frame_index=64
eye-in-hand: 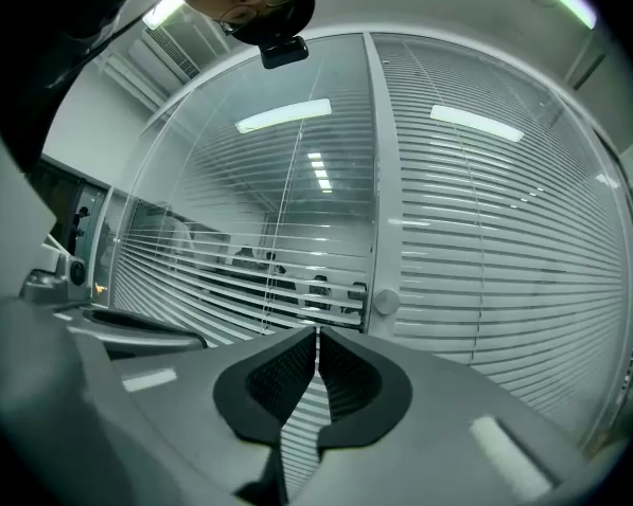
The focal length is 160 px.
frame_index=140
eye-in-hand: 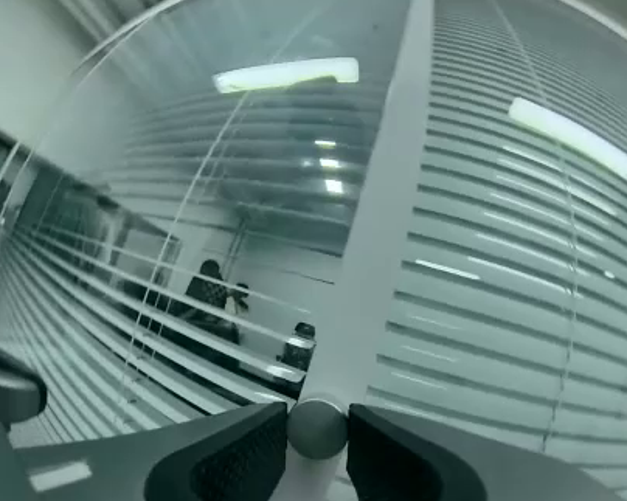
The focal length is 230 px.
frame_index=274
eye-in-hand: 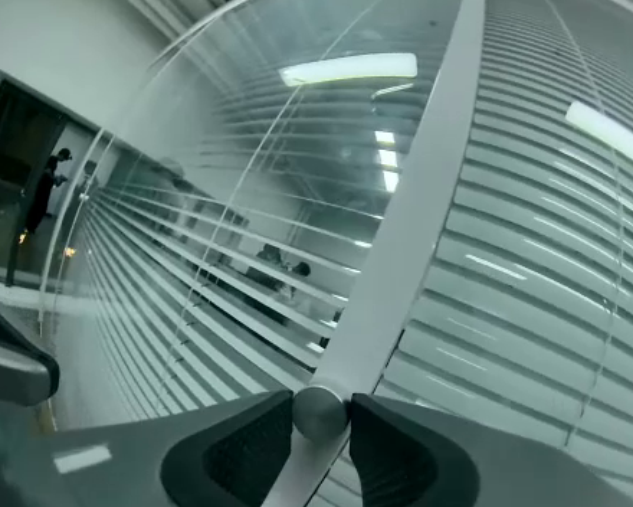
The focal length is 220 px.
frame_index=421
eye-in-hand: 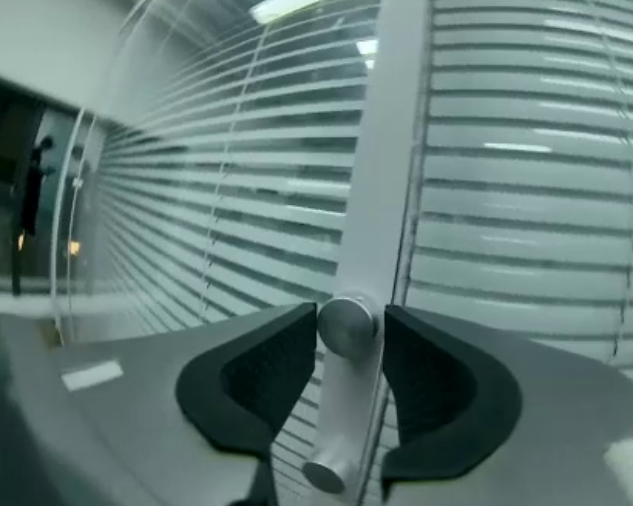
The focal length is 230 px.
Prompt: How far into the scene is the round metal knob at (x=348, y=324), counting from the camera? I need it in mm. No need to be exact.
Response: Estimated at 125 millimetres.

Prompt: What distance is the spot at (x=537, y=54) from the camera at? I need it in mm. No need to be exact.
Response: 73 millimetres or so.

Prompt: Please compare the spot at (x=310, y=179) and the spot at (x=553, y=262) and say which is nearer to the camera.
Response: That's the spot at (x=553, y=262).

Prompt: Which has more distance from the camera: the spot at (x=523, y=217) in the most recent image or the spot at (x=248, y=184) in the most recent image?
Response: Looks like the spot at (x=248, y=184) in the most recent image.

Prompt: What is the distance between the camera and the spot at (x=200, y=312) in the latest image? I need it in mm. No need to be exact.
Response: Its depth is about 260 millimetres.

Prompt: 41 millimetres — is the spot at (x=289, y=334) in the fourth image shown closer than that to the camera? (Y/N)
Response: N

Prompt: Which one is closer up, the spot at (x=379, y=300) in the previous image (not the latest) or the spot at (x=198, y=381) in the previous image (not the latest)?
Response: Pretty sure it's the spot at (x=379, y=300) in the previous image (not the latest).

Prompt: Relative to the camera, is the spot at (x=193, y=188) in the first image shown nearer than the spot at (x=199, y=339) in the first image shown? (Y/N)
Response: N

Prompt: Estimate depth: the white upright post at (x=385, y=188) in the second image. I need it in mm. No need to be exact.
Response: It's 143 millimetres away.

